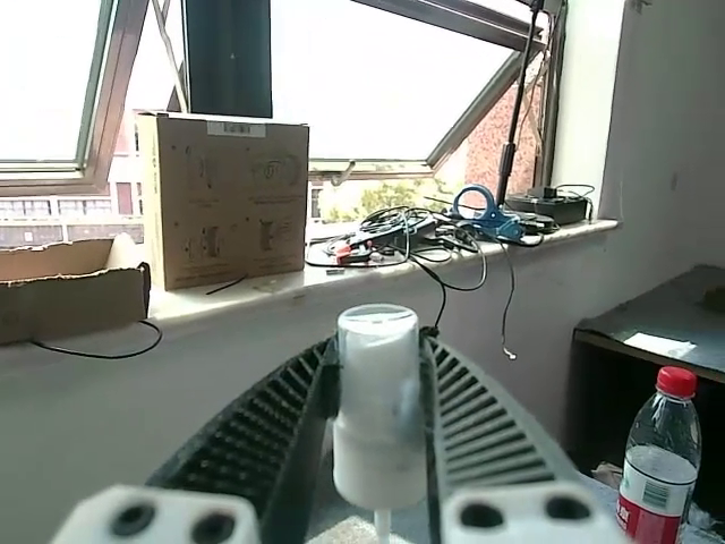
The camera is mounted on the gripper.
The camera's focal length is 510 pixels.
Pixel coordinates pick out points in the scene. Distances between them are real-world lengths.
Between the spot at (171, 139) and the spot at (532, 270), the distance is 0.712 m.
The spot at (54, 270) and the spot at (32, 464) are 0.177 m apart.
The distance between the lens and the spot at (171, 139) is 0.519 m.
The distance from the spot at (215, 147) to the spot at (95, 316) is 0.221 m.
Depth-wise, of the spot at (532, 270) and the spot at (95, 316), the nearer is the spot at (95, 316).
